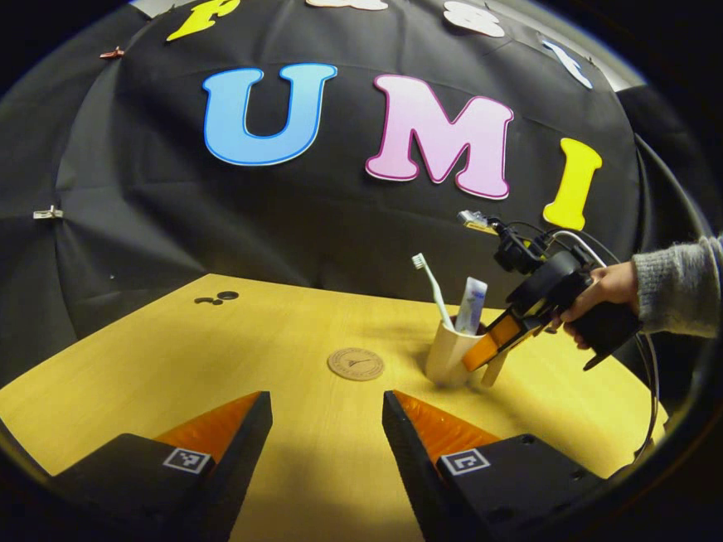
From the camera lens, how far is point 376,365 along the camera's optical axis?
1.340 ft

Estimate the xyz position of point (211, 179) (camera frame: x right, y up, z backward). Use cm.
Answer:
(-34.8, 25.4, -52.5)

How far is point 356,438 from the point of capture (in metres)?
0.245

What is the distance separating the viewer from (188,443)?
68 millimetres

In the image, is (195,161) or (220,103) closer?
(220,103)

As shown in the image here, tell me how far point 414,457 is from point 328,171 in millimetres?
578

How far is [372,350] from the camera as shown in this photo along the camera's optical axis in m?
0.451

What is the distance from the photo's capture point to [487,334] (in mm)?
323

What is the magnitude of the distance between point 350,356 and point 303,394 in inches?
5.11

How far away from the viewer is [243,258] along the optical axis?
64.2cm

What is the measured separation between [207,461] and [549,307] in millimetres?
348

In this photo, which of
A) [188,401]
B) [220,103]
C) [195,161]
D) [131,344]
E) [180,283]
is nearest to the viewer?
[188,401]

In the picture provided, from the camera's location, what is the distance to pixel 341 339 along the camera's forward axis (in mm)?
480

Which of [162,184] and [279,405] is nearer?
[279,405]

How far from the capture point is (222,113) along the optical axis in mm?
446

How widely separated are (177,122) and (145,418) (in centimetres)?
70.1

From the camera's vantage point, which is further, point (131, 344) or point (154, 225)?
point (154, 225)

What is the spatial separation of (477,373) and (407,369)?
0.132 m

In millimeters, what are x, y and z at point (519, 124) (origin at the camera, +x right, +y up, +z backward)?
(429, 429, -499)

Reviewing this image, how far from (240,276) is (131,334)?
38.2cm

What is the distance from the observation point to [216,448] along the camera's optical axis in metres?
0.070

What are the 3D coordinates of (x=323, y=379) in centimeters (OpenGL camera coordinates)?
(-5.1, -17.9, -35.1)

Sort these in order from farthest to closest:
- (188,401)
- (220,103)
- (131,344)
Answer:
(220,103)
(131,344)
(188,401)
